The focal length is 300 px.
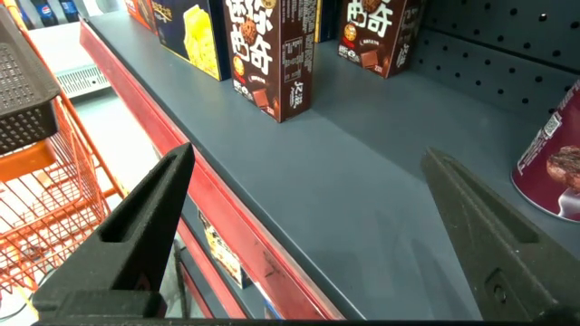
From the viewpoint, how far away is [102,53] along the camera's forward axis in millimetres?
464

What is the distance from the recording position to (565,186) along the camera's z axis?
8.74 inches

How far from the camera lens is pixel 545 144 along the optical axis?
233 millimetres

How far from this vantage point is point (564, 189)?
223mm

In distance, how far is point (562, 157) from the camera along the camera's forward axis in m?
0.220

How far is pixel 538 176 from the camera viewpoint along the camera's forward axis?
0.784ft

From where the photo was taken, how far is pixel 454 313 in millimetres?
186
